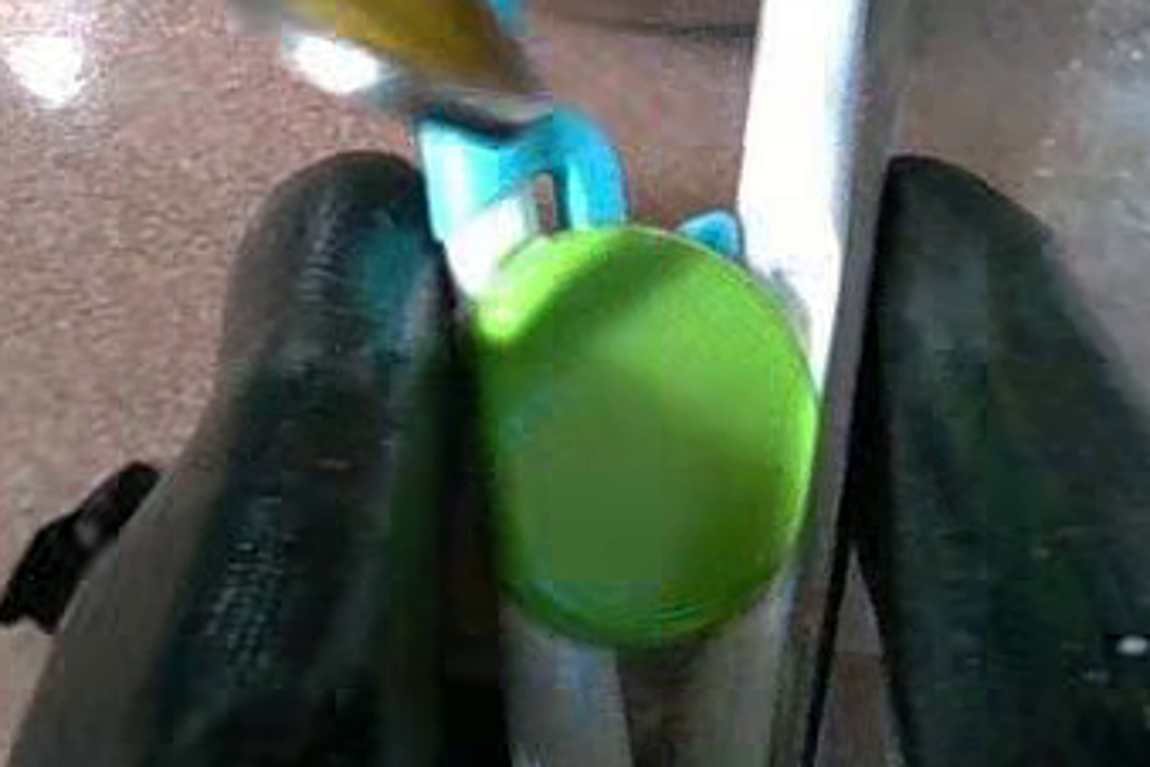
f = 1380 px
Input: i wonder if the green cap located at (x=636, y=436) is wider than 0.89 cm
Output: Yes.
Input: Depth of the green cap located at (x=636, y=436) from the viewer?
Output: 8.0 cm.
